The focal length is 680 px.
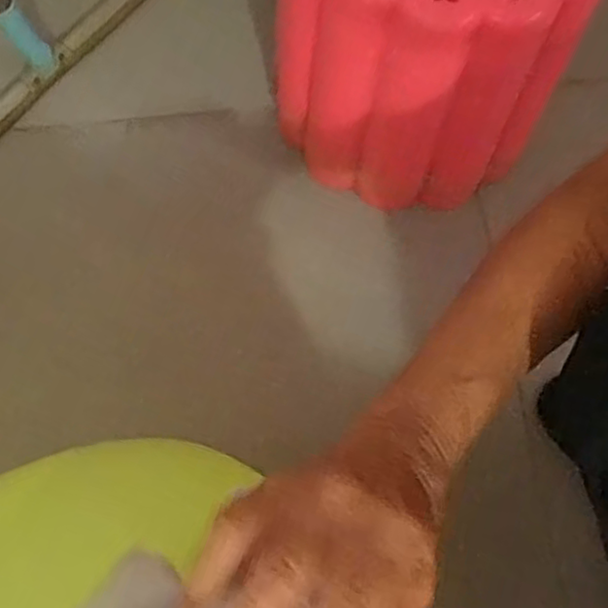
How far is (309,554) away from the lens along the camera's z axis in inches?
9.68

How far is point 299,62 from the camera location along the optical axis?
523 mm

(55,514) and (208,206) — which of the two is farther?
(208,206)

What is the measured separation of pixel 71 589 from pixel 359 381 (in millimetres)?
333

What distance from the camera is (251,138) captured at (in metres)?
0.647

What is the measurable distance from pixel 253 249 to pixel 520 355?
14.13 inches

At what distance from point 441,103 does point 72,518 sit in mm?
379

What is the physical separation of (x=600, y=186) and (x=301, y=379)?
1.208 ft

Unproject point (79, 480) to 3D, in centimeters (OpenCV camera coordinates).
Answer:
(-13.2, 10.3, 40.1)

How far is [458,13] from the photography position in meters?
0.424

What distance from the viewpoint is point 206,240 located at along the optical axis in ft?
2.112

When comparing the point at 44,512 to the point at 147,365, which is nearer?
the point at 44,512

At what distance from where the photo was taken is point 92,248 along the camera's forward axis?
635mm

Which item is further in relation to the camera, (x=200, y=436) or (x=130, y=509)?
(x=200, y=436)

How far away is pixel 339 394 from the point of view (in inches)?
25.60

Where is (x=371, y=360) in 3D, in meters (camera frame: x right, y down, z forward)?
(0.063, 0.053, 0.647)

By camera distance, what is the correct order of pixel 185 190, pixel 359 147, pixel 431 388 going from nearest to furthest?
pixel 431 388, pixel 359 147, pixel 185 190

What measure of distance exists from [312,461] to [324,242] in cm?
20.6

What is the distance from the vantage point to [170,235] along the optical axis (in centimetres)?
64.0

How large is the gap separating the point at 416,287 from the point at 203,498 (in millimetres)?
306

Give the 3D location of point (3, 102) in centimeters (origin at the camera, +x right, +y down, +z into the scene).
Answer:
(-28.8, -19.3, 63.5)

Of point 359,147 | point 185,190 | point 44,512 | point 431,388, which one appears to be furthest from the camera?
point 185,190

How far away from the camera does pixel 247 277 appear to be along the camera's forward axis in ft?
2.118
